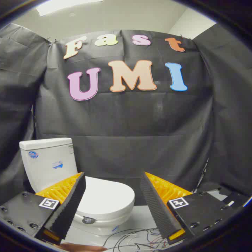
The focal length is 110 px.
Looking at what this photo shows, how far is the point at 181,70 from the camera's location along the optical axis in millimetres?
744

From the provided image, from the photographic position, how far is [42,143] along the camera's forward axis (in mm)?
449

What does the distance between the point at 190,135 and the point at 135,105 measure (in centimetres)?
48.8

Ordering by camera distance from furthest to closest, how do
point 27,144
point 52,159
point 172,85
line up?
1. point 172,85
2. point 52,159
3. point 27,144

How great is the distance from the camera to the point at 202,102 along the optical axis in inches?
29.73

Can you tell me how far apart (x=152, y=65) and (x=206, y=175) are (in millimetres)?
1126

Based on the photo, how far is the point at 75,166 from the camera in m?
0.641

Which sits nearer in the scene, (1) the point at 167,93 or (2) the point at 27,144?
(2) the point at 27,144

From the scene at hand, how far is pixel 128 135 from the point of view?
31.55 inches

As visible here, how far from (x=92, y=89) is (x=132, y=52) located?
1.592 ft

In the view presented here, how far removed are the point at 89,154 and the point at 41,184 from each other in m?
0.463

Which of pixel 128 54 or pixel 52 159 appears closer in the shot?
pixel 52 159

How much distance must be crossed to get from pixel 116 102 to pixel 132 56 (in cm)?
47.0

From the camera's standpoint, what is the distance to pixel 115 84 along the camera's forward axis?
0.781m

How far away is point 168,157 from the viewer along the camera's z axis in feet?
2.601

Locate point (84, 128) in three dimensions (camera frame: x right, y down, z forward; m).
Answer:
(-0.307, 0.015, 0.820)

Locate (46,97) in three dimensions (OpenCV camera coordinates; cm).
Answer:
(-69.7, -30.9, 82.2)

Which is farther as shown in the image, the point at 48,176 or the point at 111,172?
the point at 111,172

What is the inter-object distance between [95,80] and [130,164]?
77.3 centimetres

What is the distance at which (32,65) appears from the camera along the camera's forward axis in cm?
61.8

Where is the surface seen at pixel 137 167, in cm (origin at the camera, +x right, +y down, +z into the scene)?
(8.7, 35.5, 79.9)

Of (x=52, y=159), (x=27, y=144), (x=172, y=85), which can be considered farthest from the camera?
(x=172, y=85)

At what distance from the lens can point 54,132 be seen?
818mm
